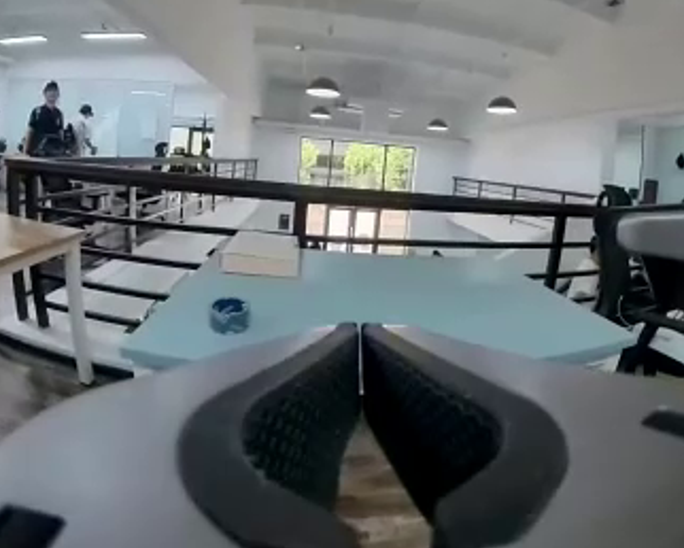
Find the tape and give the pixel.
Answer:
(226, 313)

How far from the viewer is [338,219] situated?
7.26m

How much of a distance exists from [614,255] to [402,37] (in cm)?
503.1

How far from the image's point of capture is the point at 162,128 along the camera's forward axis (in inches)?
171.77

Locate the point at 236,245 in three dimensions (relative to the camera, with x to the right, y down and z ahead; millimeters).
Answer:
(-349, -86, 1054)

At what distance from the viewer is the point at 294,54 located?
4941mm

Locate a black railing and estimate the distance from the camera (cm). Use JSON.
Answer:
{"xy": [164, 187], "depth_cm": 125.2}

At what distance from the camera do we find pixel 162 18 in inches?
75.64

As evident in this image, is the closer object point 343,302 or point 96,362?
point 343,302

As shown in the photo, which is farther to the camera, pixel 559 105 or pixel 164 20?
pixel 559 105

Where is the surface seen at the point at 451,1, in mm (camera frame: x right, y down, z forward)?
(1578, -3734, 3258)

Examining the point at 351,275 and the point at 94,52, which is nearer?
the point at 351,275

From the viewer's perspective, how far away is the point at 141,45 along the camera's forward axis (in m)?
3.65

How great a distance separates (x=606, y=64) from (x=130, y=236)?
20.943ft

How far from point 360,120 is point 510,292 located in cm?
551.0

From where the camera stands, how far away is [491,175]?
588.9 centimetres

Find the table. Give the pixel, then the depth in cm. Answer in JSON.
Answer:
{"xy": [502, 313], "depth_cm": 86.5}

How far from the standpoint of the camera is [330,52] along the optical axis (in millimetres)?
4842

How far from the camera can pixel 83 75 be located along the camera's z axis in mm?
3743

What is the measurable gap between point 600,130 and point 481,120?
2334mm
